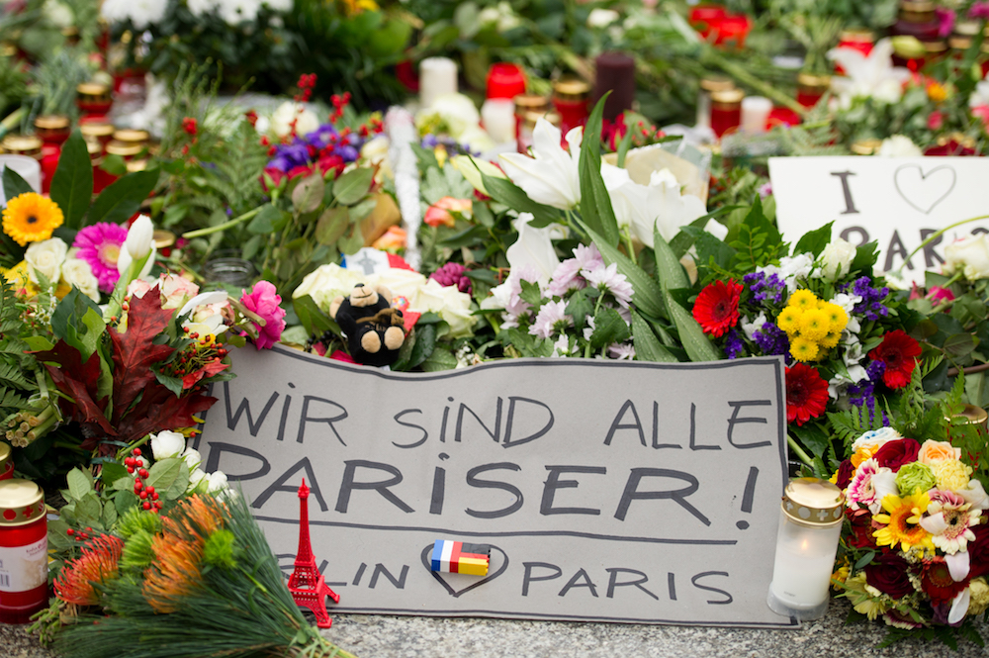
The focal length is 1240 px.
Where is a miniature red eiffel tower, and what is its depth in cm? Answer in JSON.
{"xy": [307, 569], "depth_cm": 118.5}
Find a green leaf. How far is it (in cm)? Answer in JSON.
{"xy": [595, 183], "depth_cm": 142.3}
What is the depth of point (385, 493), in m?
1.308
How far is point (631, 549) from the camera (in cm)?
126.7
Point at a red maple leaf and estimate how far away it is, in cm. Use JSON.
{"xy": [137, 349], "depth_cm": 127.1}
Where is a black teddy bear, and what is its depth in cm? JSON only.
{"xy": [370, 325], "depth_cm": 137.5}
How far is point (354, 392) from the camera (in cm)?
136.9
